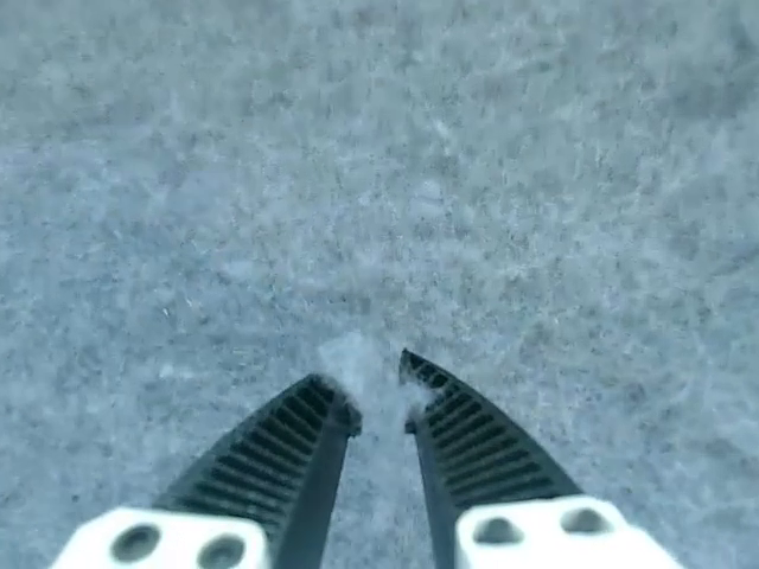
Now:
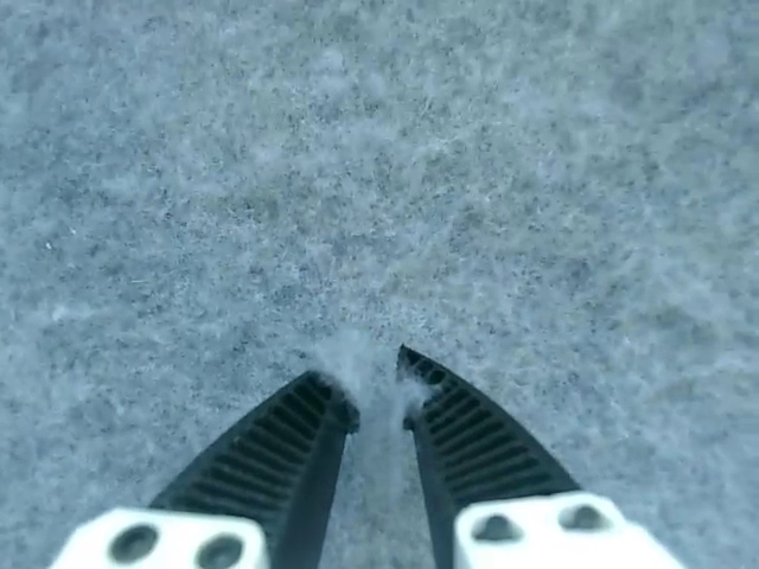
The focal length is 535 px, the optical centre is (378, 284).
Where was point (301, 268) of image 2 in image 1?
[382, 359]
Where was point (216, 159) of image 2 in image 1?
[321, 257]
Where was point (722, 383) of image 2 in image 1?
out of view
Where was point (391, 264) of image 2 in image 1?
[463, 367]
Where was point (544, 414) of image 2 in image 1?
hidden
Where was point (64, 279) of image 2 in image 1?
[173, 342]
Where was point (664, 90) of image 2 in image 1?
[713, 249]
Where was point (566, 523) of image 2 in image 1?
on the gripper
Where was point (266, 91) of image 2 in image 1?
[370, 208]
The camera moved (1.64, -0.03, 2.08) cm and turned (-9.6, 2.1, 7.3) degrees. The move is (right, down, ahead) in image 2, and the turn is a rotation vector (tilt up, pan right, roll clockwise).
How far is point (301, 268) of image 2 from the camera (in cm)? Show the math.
Match in image 1: (382, 359)
Lens distortion: small
Without the rotation = (382, 359) rotated by (9.6, -2.1, -7.3) degrees = (366, 269)
Shift in x = 366 - 301 = 65 px
Pixels from centre = 366 - 378 = -12 px
Depth = (focal length · move right - pixels from centre · move ahead) / shift = (535 · 1.64 - (-12) · 2.08) / 65 = (877.4 - (-24.96)) / 65 = 902.36 / 65 = 13.9 cm
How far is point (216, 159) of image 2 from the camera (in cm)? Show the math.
Match in image 1: (321, 257)
Lens distortion: small
Without the rotation = (321, 257) rotated by (9.6, -2.1, -7.3) degrees = (291, 174)
Shift in x = 291 - 216 = 75 px
Pixels from centre = 291 - 378 = -87 px
Depth = (focal length · move right - pixels from centre · move ahead) / shift = (535 · 1.64 - (-87) · 2.08) / 75 = (877.4 - (-180.96)) / 75 = 1058.36 / 75 = 14.1 cm
